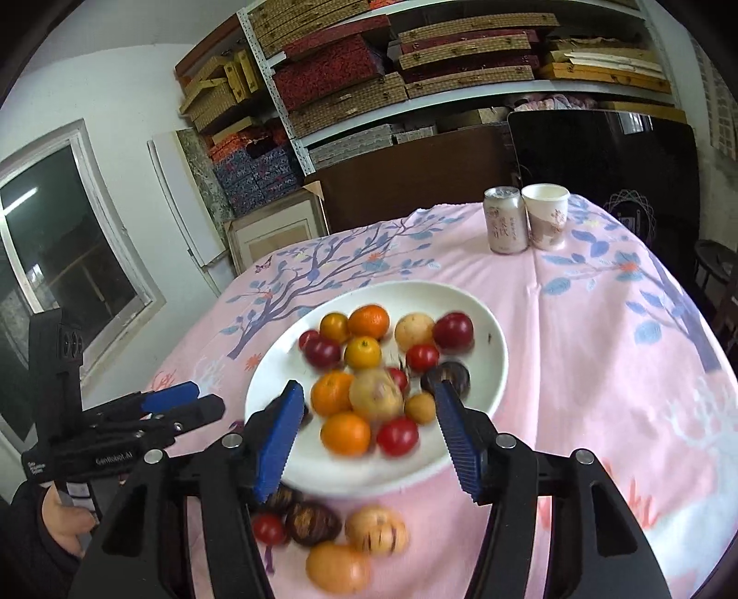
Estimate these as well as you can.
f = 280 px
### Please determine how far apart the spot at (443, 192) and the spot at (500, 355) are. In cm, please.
Close to 103.2 centimetres.

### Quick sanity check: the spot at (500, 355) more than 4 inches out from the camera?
Yep.

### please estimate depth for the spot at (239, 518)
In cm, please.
Maybe 4.7 centimetres.

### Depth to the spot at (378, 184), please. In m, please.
The depth is 1.132 metres.

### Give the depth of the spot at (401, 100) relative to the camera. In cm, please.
89.6 centimetres or so.

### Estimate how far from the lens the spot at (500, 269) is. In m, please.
Close to 0.360 metres.

